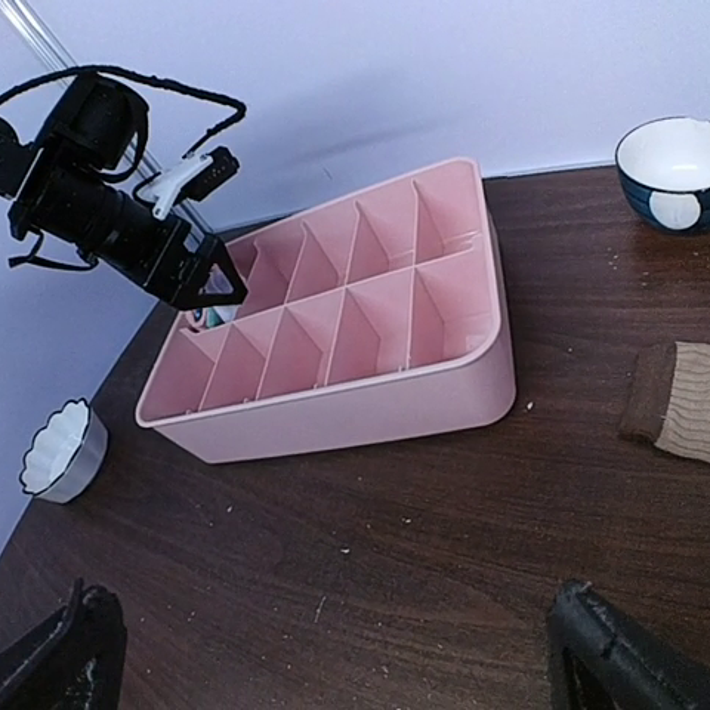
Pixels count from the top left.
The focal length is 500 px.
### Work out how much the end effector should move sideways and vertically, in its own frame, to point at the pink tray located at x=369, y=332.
Shift 3.3 centimetres to the right and 6.2 centimetres down.

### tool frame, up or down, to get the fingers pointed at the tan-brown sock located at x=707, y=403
Move down.

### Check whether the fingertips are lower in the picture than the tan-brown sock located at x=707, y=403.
Yes.

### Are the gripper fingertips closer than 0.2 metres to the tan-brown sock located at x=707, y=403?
No

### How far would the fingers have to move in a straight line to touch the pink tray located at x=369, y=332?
It measures 32.6 centimetres.

